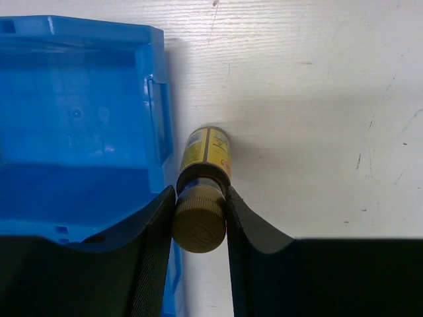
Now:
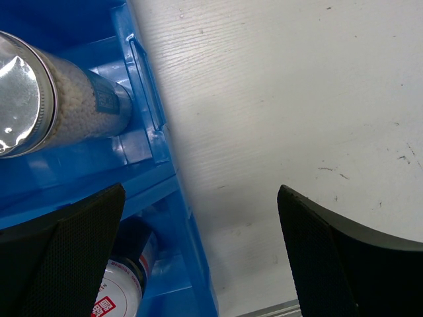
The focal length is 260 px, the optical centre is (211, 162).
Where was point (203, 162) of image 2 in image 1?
[204, 288]
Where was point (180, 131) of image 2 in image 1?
[192, 265]
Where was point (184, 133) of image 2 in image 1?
[195, 268]
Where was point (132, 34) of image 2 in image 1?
moved
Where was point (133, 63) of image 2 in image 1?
moved
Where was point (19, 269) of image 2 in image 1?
on the gripper
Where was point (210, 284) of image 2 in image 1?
out of view
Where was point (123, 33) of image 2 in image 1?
moved
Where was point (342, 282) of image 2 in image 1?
on the gripper
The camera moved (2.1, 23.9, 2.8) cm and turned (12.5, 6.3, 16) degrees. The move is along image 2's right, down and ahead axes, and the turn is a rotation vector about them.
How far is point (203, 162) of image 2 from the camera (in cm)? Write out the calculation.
In image 1: (204, 288)
Lens distortion: small
With the camera's turn undone = (204, 288) rotated by (-12.5, -6.3, -16) degrees = (221, 368)
Shift in y = 368 - 162 = 206 px
Pixels from centre = 368 - 162 = 206 px
Depth = (focal length * move down - pixels from centre * move ahead) / shift = (260 * 23.9 - 206 * 2.8) / 206 = (6214 - 576.8) / 206 = 5637.2 / 206 = 27.4 cm
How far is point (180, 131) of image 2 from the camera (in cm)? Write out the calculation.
In image 1: (192, 265)
Lens distortion: small
With the camera's turn undone = (192, 265) rotated by (-12.5, -6.3, -16) degrees = (201, 344)
Shift in y = 344 - 131 = 213 px
Pixels from centre = 344 - 162 = 182 px
Depth = (focal length * move down - pixels from centre * move ahead) / shift = (260 * 23.9 - 182 * 2.8) / 213 = (6214 - 509.6) / 213 = 5704.4 / 213 = 26.8 cm
